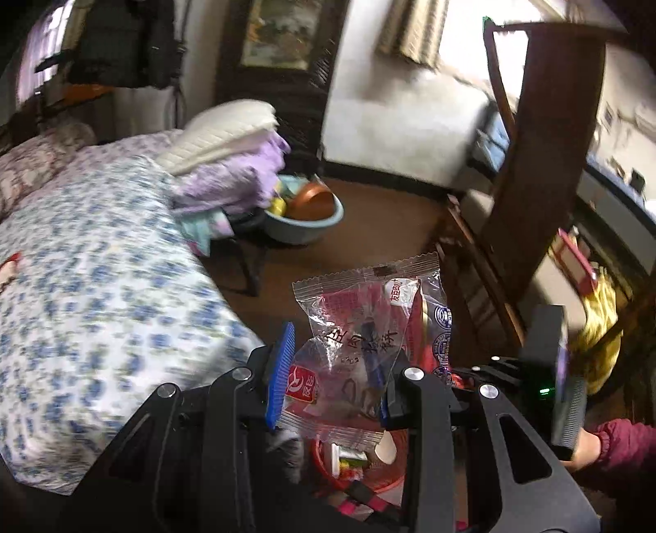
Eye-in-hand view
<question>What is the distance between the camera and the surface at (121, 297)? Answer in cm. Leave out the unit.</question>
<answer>16.2</answer>
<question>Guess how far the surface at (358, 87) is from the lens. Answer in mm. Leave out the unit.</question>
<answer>1206</answer>
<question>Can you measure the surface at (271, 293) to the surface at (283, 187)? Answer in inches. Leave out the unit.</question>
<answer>19.0</answer>
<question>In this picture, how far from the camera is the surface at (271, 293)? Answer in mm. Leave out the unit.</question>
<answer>841</answer>
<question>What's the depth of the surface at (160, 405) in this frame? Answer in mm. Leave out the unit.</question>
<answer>54</answer>
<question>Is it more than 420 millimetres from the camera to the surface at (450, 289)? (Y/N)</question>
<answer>Y</answer>
